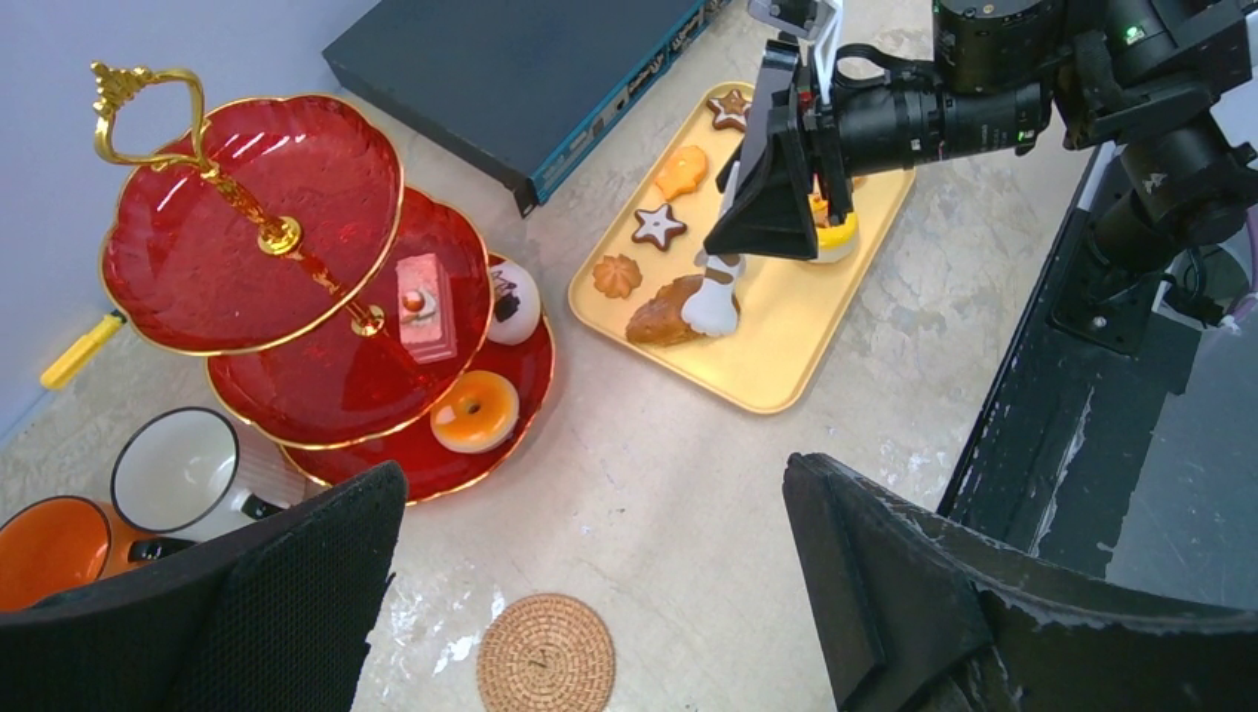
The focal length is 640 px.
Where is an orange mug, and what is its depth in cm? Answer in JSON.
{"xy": [71, 545], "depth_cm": 45.3}
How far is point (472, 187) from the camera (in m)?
0.626
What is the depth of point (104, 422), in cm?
55.3
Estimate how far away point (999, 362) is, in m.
0.528
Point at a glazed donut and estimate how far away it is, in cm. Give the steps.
Position in the image: (473, 419)
Edges: (446, 446), (510, 382)
Apparent size = √((510 − 446)² + (446 − 382)²) = 91 px
Actual size ≈ 6.9 cm
Depth = focal length × actual size ÷ apparent size = 640 × 6.9 ÷ 91 = 48.5 cm
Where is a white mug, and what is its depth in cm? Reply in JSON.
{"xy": [198, 466], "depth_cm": 45.0}
